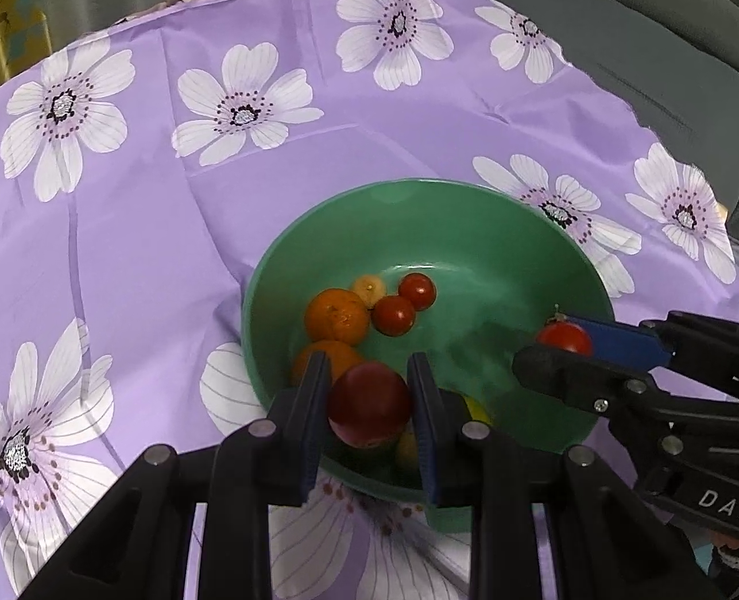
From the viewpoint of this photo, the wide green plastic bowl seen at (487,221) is 9.6 inches away.
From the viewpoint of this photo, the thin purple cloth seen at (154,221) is 12.7 inches away.
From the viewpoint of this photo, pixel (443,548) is 6.1 inches away.
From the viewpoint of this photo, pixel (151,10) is 12.9 inches away.
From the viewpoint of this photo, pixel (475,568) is 1.9 inches away.
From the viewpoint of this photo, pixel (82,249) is 11.9 inches away.
